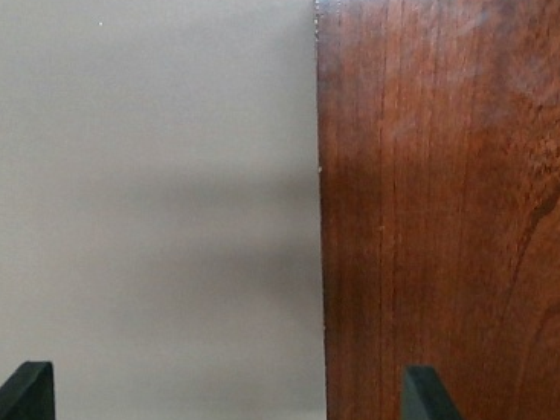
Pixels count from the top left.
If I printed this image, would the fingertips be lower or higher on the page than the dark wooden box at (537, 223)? lower
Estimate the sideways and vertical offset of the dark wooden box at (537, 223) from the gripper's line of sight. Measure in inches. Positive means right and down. (+6.8, -0.1)
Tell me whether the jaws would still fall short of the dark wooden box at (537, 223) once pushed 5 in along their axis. yep
